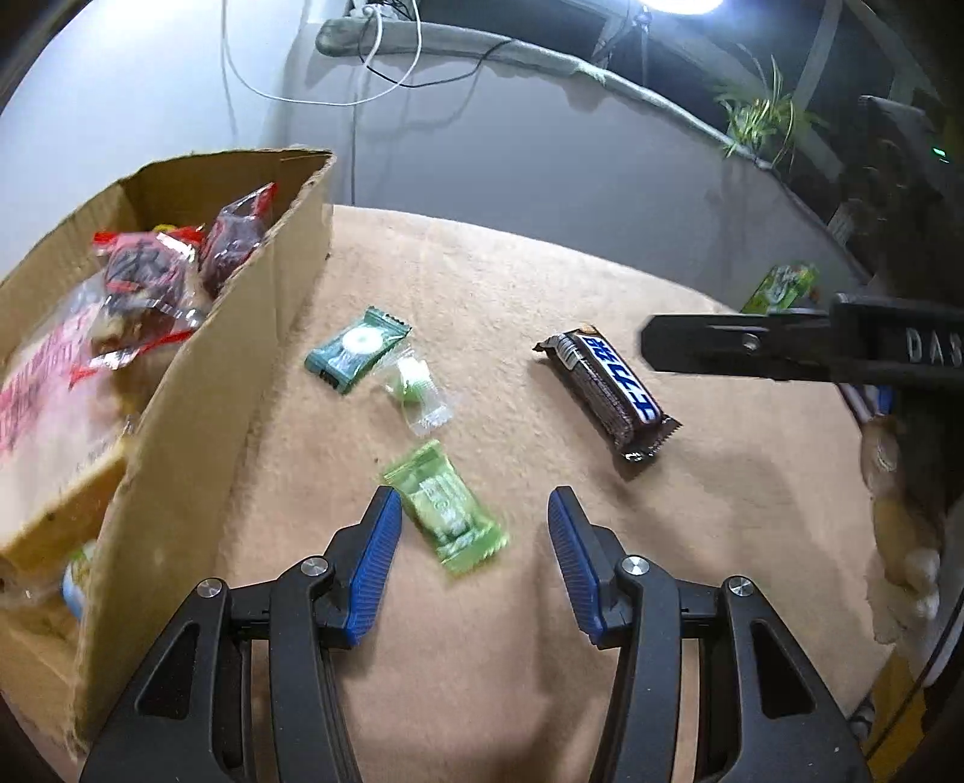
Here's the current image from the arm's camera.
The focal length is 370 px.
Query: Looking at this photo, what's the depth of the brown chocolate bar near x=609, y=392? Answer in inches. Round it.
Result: The brown chocolate bar near x=609, y=392 sits about 6in away.
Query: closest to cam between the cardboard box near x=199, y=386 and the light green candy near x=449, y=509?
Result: The cardboard box is in front.
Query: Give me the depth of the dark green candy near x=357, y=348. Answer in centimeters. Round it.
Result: The camera is 16cm from the dark green candy near x=357, y=348.
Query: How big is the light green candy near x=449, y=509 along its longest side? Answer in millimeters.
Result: Somewhere around 46mm.
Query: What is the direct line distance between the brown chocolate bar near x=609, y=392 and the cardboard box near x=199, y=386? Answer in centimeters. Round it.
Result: Close to 15cm.
